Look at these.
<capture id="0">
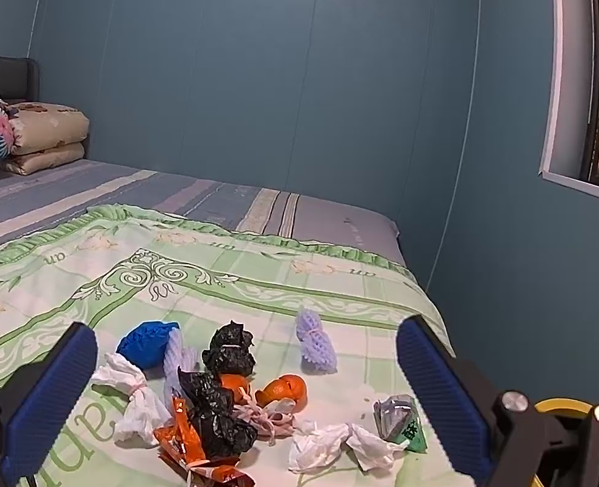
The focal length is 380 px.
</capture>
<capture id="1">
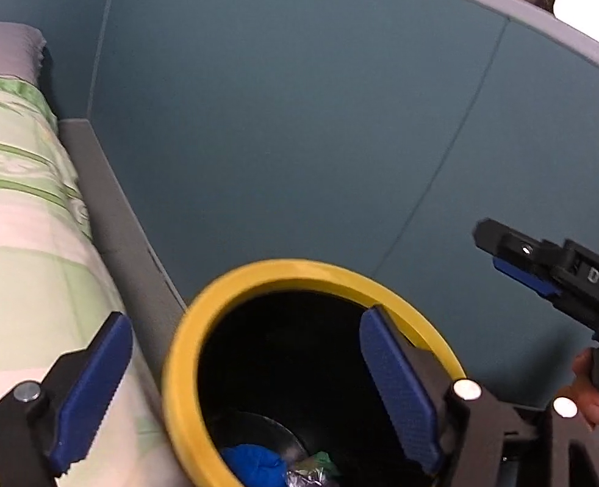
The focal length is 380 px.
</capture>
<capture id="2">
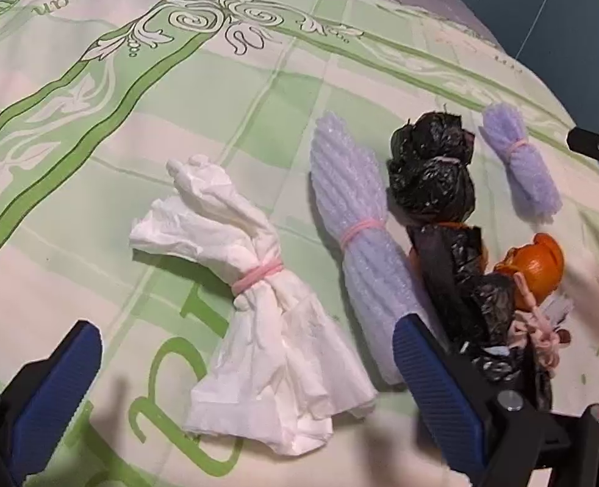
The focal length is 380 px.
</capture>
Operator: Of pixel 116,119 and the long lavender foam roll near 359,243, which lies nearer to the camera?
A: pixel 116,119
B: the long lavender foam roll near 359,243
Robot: B
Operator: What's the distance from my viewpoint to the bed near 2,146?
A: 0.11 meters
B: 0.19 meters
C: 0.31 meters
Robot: B
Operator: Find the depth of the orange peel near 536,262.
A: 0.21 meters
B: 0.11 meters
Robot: A
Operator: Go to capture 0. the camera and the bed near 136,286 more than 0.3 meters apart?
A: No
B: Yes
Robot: B
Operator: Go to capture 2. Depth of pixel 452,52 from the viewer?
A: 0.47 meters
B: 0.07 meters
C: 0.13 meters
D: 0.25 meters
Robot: A
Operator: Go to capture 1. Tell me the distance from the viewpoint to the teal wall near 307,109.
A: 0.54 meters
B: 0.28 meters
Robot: A
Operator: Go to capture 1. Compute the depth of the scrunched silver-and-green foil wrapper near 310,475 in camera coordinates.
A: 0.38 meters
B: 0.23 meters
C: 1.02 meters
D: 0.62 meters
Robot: A
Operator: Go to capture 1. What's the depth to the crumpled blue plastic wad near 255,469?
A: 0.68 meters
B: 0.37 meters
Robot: B
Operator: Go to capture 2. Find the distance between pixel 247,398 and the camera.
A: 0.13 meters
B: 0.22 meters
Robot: A
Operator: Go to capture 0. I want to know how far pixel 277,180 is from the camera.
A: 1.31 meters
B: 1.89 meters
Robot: B
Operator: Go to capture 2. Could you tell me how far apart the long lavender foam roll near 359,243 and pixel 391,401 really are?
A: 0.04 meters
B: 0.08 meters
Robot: B
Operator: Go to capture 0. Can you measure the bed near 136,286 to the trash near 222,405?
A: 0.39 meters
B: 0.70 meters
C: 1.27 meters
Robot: A
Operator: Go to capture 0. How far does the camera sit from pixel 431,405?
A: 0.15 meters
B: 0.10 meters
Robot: B
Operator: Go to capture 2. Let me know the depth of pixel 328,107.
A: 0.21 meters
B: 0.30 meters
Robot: B
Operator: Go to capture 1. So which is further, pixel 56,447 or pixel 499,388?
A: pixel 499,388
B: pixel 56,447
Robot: A
